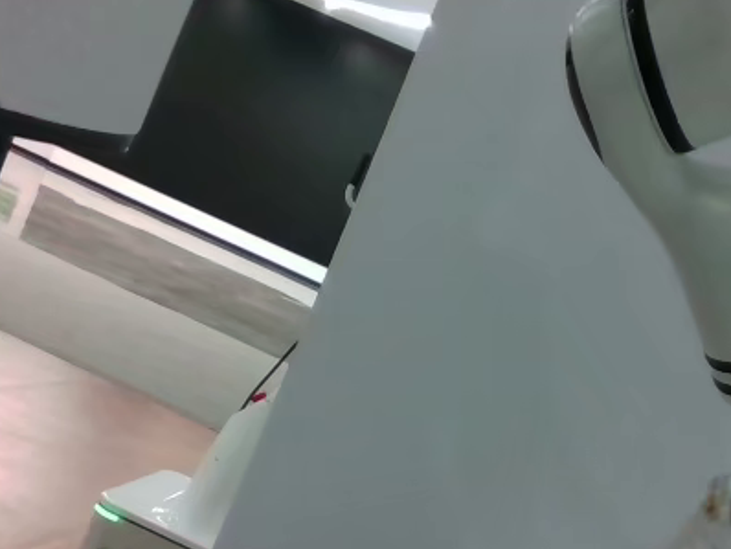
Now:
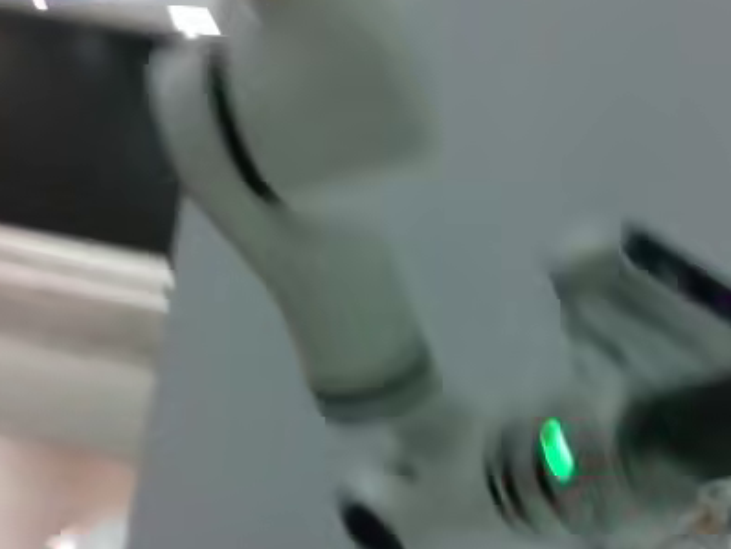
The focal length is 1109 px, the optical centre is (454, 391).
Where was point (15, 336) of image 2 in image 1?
[104, 277]
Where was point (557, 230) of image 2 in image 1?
hidden
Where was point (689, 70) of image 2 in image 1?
out of view
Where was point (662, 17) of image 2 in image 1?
out of view
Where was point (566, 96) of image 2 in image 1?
out of view
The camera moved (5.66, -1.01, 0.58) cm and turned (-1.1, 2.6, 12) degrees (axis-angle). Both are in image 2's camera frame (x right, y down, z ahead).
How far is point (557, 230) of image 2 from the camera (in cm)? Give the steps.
In image 1: hidden, so can't triangulate
Depth by eye ≈ 73.9 cm
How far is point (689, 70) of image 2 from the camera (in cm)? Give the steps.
In image 1: out of view, so can't triangulate
Depth by eye ≈ 71.4 cm
